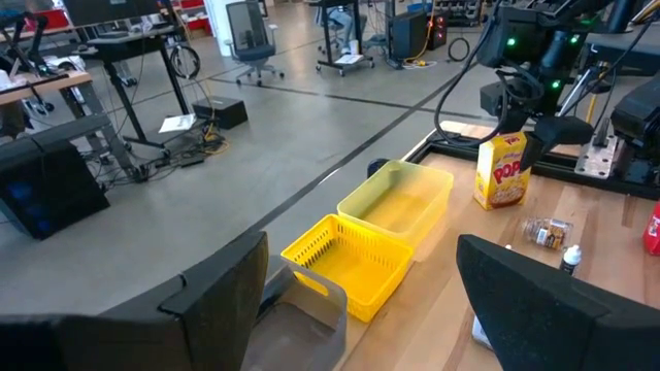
* **the yellow tray at x=354, y=256 approach depth from the jaw tips:** 357 mm
* **the white lid at x=573, y=253 lateral offset from the gripper axis:** right: 302 mm
* **the white lid at x=573, y=253 offset from the gripper tips along pointing direction:** 280 mm
